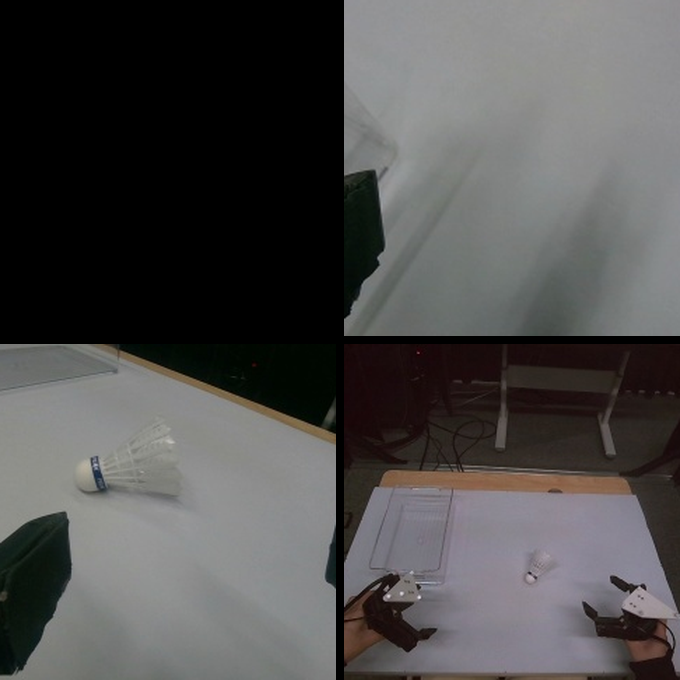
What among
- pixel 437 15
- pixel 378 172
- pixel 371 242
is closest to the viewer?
pixel 371 242

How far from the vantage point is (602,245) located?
0.564 feet

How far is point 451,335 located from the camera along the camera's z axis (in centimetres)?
16.1

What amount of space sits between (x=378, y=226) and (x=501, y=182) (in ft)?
0.338

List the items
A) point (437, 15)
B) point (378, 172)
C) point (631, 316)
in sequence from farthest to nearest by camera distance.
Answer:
point (437, 15)
point (378, 172)
point (631, 316)

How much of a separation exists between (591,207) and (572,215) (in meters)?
0.011

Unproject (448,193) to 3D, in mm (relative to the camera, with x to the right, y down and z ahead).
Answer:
(-34, 14, 184)

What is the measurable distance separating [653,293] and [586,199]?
55 millimetres

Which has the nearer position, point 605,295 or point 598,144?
point 605,295

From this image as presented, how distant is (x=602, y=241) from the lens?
173 millimetres

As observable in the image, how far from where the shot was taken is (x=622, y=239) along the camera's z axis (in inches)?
6.79

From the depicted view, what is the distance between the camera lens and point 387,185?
0.614 feet

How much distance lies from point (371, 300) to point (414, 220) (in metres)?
0.043

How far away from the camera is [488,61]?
0.691 ft

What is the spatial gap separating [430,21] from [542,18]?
71 mm

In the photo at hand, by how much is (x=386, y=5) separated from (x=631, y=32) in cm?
15.8

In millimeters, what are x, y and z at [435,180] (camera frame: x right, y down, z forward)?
(-41, 7, 187)

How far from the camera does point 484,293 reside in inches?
6.57

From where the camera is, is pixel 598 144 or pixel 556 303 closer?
pixel 556 303

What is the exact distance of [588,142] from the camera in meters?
0.191

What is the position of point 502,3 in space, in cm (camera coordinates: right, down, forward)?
(-0.6, -10.6, 22.5)

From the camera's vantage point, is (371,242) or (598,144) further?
(598,144)

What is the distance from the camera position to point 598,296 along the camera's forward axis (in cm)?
16.4
